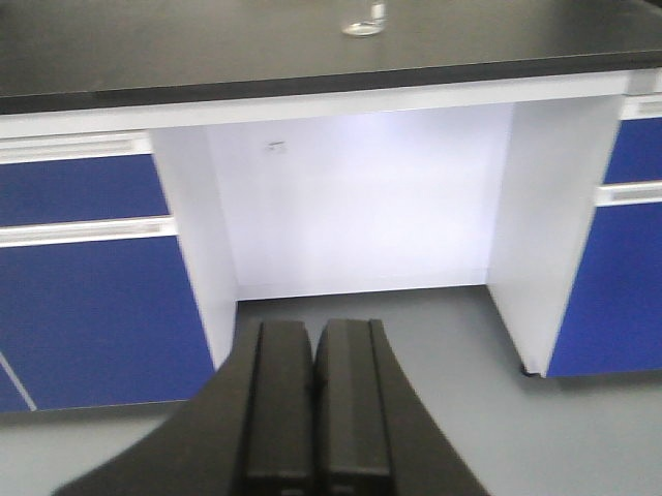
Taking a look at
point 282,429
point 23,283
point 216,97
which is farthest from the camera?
point 23,283

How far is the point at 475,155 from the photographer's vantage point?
113.5 centimetres

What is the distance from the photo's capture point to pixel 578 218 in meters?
0.84

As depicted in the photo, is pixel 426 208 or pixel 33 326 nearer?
pixel 33 326

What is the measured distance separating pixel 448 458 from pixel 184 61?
2.392 feet

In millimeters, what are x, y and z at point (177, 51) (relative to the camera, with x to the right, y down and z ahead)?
(-209, -257, 759)

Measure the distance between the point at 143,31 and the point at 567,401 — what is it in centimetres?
111.5

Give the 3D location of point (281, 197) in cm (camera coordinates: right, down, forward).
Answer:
(-8.6, -6.3, 118.2)

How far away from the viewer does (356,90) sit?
664 mm

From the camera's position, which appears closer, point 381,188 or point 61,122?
point 61,122

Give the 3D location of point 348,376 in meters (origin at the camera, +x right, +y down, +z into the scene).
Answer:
(0.005, 0.028, 0.094)

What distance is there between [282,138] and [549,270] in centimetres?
59.5

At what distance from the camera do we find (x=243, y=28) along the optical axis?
0.83 metres

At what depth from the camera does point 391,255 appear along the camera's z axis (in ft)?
4.23

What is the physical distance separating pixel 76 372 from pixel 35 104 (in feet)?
1.73

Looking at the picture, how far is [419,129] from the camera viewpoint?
1.10 metres

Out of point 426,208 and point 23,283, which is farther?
point 426,208

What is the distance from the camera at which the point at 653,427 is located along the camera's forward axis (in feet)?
3.41

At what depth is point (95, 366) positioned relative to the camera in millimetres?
955

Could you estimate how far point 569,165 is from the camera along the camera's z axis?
0.86 m

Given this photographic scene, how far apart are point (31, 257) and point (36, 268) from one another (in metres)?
0.02

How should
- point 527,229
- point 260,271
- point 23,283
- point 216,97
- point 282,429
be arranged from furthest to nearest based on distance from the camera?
point 260,271 > point 527,229 > point 23,283 > point 216,97 > point 282,429

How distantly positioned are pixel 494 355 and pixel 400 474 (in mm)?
1252
